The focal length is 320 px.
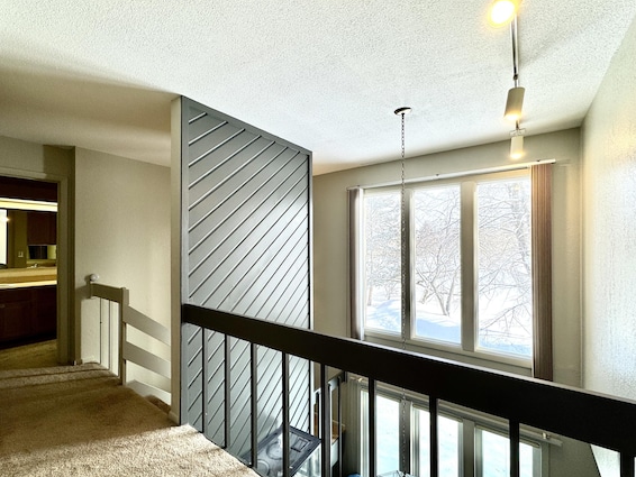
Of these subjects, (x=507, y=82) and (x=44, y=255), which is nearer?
(x=507, y=82)

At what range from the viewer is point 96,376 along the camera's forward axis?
2948mm

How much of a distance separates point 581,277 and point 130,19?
12.7 feet

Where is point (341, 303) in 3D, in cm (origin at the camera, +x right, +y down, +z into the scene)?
(33, 96, 469)

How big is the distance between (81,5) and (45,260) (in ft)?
16.8

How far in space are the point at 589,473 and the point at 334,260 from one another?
3.37 m

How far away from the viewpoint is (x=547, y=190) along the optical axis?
3138 mm

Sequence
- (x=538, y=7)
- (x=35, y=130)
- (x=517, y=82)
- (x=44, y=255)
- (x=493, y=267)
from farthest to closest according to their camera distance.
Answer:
1. (x=44, y=255)
2. (x=493, y=267)
3. (x=35, y=130)
4. (x=517, y=82)
5. (x=538, y=7)

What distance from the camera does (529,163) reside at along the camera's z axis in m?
3.26

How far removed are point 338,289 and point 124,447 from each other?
3260mm

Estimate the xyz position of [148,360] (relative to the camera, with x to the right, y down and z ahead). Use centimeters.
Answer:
(-152, 110, 277)

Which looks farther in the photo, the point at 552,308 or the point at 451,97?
the point at 552,308

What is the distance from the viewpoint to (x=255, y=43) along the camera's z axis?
5.69ft

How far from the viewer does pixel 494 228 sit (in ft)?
11.7

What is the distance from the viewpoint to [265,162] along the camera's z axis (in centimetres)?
313

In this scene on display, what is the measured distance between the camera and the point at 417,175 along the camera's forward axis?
13.1ft

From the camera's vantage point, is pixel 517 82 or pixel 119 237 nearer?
pixel 517 82

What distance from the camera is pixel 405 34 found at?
169cm

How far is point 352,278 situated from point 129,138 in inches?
123

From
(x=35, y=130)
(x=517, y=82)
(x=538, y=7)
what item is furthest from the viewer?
(x=35, y=130)

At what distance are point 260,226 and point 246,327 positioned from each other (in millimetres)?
1387

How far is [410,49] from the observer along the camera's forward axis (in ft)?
5.97

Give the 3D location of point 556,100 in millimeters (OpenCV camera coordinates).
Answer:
(1792, -1037, 2505)
